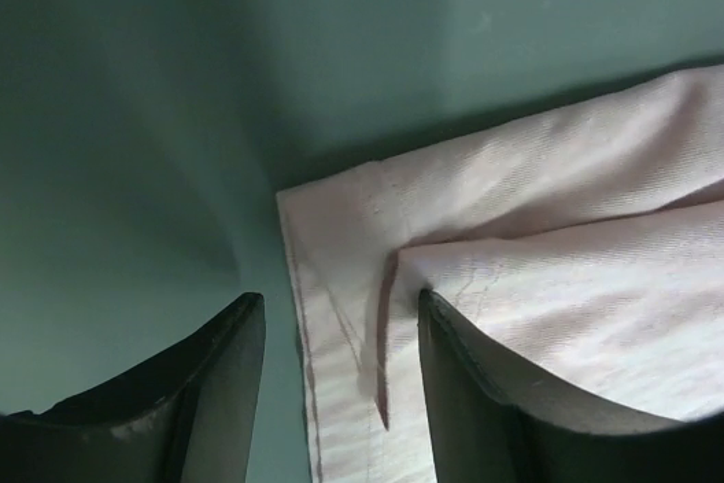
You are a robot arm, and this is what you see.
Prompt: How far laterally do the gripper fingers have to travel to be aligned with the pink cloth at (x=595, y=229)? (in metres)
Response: right: 0.070 metres

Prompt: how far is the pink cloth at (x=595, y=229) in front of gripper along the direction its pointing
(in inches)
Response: 0.6 inches

